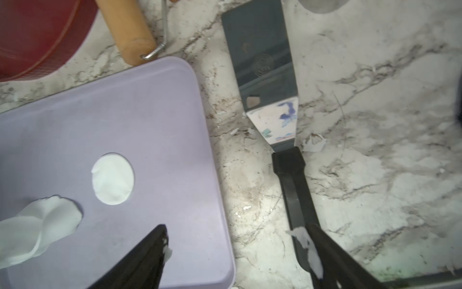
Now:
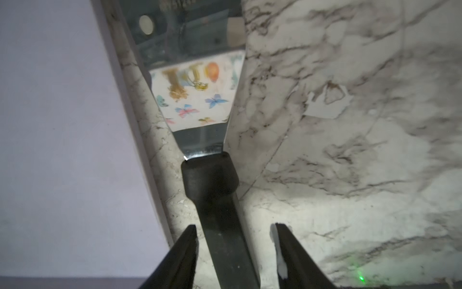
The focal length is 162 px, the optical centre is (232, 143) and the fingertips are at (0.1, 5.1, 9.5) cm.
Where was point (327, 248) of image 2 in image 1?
[342, 243]
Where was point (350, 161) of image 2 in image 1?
[336, 174]
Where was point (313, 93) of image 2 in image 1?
[305, 139]
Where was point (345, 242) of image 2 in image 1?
[353, 236]
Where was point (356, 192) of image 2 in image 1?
[347, 195]
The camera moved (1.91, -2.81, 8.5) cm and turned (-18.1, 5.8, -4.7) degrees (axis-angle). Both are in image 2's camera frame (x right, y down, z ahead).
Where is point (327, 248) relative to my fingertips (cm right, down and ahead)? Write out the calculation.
In image 1: (342, 243)
Lens distortion: small
Corrected for the turn = (342, 243) rotated by (18.1, -5.8, 4.7) degrees = (303, 185)
Disparity in y = 185 − 248 = -63 px
Pixels from centre = 185 − 143 = 42 px
Depth = (focal length × move down − pixels from centre × move ahead) ÷ disparity = (162 × (-2.81) − 42 × 8.5) ÷ (-63) = (-455.22 − 357) ÷ (-63) = -812.22 ÷ (-63) = 12.9 cm
Right of the camera ≈ 7.6 cm
Down from the camera ≈ 7.8 cm
From the fingertips = (right, down, depth) − fingertips = (7.6, 7.8, 12.9) − (0.1, 5.1, 9.5) = (7.5, 2.7, 3.4) cm
Is that point where the fingertips would close? no
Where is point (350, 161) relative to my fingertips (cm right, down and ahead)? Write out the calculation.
In image 1: (336, 174)
Lens distortion: small
Corrected for the turn = (336, 174) rotated by (18.1, -5.8, 4.7) degrees = (312, 129)
Disparity in x = 312 − 350 = -38 px
Pixels from centre = 312 − 232 = 80 px
Depth = (focal length × move right − pixels from centre × move ahead) ÷ disparity = (162 × 1.91 − 80 × 8.5) ÷ (-38) = (309.42 − 680) ÷ (-38) = -370.58 ÷ (-38) = 9.8 cm
Right of the camera = (x − centre x) × depth ÷ focal length = (350 − 232) × 9.8 ÷ 162 = 7.1 cm
Down from the camera = (y − centre y) × depth ÷ focal length = (161 − 143) × 9.8 ÷ 162 = 1.1 cm
From the fingertips = (right, down, depth) − fingertips = (7.1, 1.1, 9.8) − (0.1, 5.1, 9.5) = (7.0, -4.0, 0.3) cm
Is that point where the fingertips would close? no
